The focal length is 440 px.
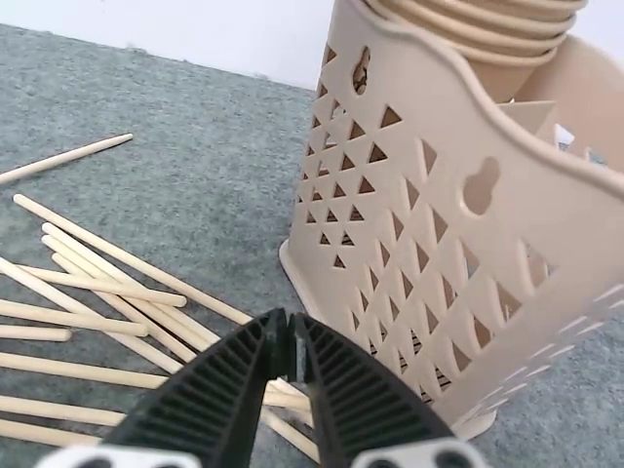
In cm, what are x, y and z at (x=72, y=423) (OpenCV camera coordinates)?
(-10.0, 7.6, 17.7)

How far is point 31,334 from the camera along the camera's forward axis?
0.643 ft

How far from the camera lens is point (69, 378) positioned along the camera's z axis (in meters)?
0.19

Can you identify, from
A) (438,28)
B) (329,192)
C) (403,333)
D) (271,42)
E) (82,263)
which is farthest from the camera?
(271,42)

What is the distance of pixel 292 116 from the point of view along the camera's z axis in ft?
1.25

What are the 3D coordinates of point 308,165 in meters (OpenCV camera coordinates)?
(-0.006, -0.034, 0.212)

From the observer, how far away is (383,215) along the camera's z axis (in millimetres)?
166

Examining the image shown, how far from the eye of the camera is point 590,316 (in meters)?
0.13

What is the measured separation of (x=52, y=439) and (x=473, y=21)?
0.21 meters

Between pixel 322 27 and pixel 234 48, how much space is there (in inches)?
3.25

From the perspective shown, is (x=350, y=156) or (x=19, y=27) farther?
(x=19, y=27)

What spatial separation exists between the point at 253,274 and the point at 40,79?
0.24 m

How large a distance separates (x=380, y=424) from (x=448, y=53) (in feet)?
0.32

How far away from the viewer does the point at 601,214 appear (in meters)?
0.10

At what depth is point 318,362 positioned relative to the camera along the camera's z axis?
0.350ft

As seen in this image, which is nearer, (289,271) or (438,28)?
(438,28)

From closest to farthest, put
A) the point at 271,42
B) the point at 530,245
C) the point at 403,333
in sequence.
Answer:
the point at 530,245
the point at 403,333
the point at 271,42

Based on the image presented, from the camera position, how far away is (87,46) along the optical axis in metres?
0.39

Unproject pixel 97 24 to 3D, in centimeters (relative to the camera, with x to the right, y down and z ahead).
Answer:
(-19.9, -18.7, 39.2)

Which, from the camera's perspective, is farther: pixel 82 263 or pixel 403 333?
pixel 82 263

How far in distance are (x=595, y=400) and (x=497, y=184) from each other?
0.19 m

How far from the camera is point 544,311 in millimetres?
119

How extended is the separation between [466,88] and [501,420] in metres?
0.17
